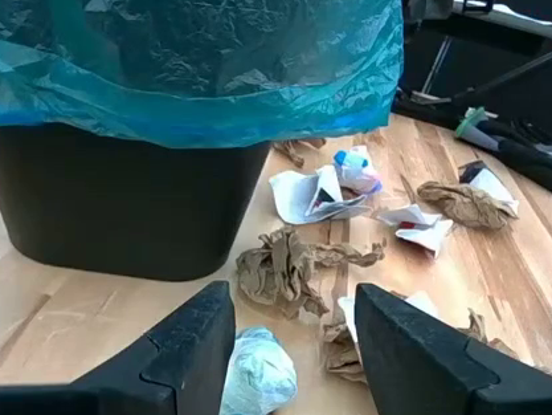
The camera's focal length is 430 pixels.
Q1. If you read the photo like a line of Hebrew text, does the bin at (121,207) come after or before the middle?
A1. after

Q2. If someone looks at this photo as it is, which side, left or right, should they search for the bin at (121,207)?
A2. left

